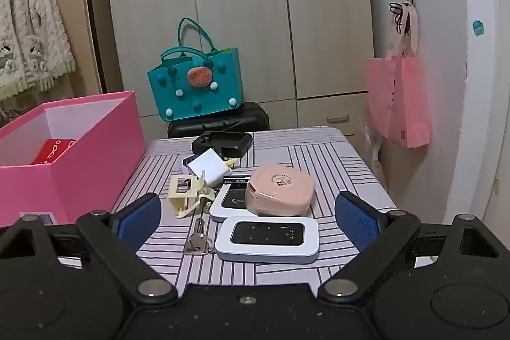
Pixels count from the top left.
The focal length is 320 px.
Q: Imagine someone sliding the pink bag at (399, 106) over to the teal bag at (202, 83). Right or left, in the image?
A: Left
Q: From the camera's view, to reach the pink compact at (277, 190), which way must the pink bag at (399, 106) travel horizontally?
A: Left
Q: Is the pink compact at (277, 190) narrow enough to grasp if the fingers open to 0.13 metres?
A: Yes
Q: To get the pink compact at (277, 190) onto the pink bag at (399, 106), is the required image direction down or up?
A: Up
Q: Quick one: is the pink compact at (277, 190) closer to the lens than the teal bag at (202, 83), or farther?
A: Closer
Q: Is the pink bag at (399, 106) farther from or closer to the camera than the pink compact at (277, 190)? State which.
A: Farther
